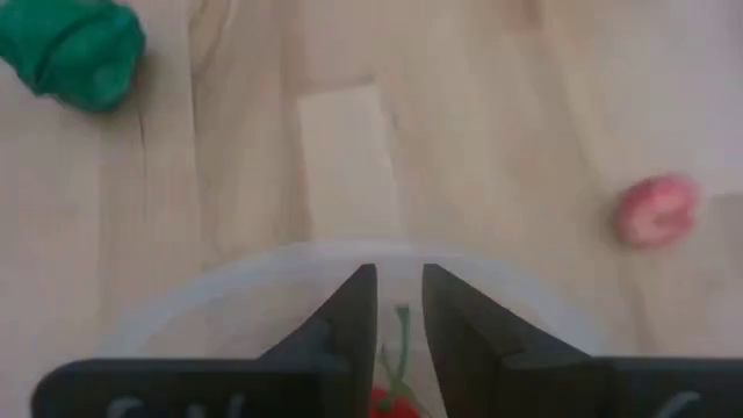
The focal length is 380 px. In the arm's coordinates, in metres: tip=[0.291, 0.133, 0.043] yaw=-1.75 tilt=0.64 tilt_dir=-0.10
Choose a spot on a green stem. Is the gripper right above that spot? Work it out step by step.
Green stem: pixel (403, 344)
Going straight down, the gripper lands at: (398, 290)
Error right in the picture: about 0.001 m
Error up in the picture: about -0.022 m
Picture right, in the arm's axes = (cos(yaw), sin(yaw)) = (cos(-1.75), sin(-1.75)) = (-0.178, -0.984)
Picture up, in the arm's axes = (-sin(yaw), cos(yaw)) = (0.984, -0.178)
Move = error right * picture right + error up * picture up = 0.001 * (-0.178, -0.984) + (-0.022) * (0.984, -0.178) = (-0.022, 0.003) m
Target = tip + move = (0.291, 0.133) + (-0.022, 0.003) = (0.269, 0.136) m
Distance to move = sqrt((-0.022)^2 + 0.003^2) = 0.022 m
Lined up (within 0.02 m)? 0.022 >= 0.02, so no
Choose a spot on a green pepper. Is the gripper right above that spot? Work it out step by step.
Green pepper: pixel (70, 52)
Going straight down, the gripper lands at: (398, 290)
Error right in the picture: about -0.136 m
Error up in the picture: about 0.093 m
Picture right, in the arm's axes = (cos(yaw), sin(yaw)) = (cos(-1.75), sin(-1.75)) = (-0.178, -0.984)
Picture up, in the arm's axes = (-sin(yaw), cos(yaw)) = (0.984, -0.178)
Move = error right * picture right + error up * picture up = -0.136 * (-0.178, -0.984) + 0.093 * (0.984, -0.178) = (0.116, 0.117) m
Target = tip + move = (0.291, 0.133) + (0.116, 0.117) = (0.407, 0.250) m
Distance to move = sqrt(0.116^2 + 0.117^2) = 0.165 m
Lined up (within 0.02 m)? 0.165 >= 0.02, so no
